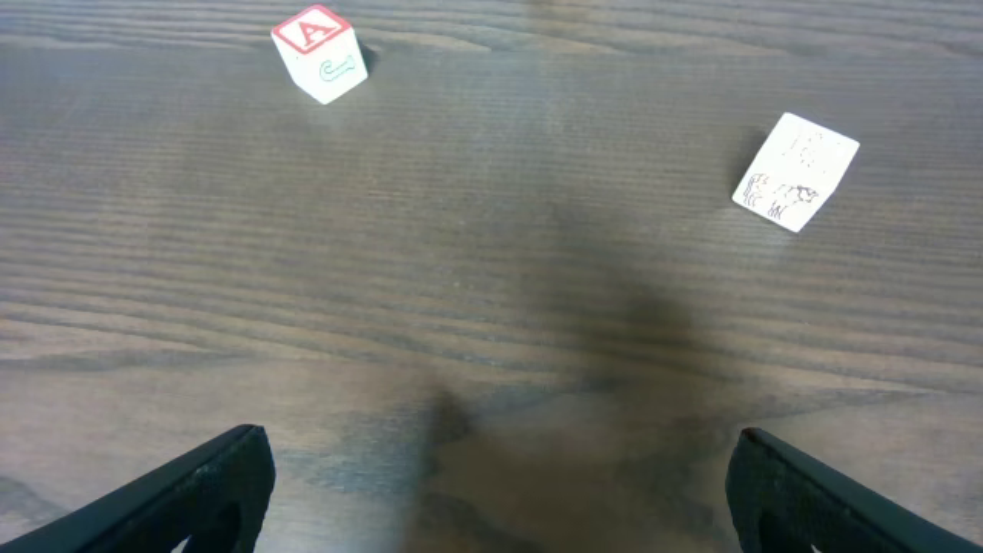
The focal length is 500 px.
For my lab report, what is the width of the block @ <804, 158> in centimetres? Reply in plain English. I'd put it at 3.1 cm.
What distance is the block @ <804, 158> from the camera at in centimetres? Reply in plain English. Depth: 19.2 cm.
